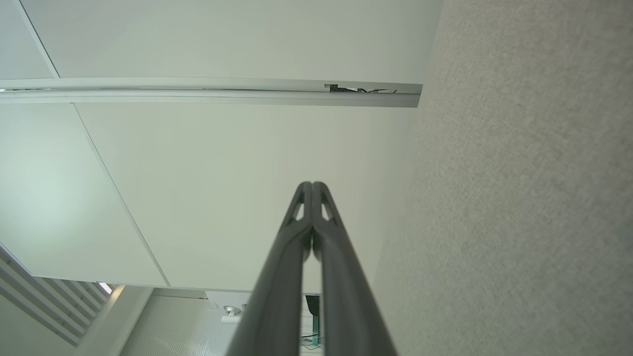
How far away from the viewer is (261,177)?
81.1cm

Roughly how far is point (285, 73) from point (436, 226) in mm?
514

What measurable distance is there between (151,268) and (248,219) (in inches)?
25.37

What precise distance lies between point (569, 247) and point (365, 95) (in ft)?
1.890

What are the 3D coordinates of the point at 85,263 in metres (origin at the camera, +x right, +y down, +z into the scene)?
(-1.146, 0.444, 1.152)

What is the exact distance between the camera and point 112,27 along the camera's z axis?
56.4 cm

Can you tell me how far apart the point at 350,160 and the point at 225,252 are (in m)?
0.702

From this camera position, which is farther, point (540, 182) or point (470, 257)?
point (470, 257)

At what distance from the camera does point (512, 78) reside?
0.177 m

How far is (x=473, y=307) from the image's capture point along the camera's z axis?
0.212 m

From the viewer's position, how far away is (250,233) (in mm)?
977

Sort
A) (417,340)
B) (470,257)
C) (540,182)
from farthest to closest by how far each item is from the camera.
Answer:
(417,340), (470,257), (540,182)

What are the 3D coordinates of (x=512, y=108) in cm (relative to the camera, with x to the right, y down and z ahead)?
(14.7, -4.9, 17.5)

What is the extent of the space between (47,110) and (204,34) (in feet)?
1.918

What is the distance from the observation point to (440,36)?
0.990 ft

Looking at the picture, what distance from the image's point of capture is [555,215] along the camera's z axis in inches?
5.54

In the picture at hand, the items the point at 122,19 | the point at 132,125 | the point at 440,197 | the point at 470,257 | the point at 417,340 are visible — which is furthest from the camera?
the point at 132,125

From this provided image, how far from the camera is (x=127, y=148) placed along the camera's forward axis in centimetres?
76.6

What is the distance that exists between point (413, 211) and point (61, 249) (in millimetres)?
1586

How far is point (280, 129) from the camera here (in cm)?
70.9

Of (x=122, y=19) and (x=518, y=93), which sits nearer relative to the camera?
(x=518, y=93)

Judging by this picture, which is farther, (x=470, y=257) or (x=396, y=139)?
(x=396, y=139)

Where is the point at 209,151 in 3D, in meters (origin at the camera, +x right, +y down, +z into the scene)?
(-0.333, -0.075, 0.759)
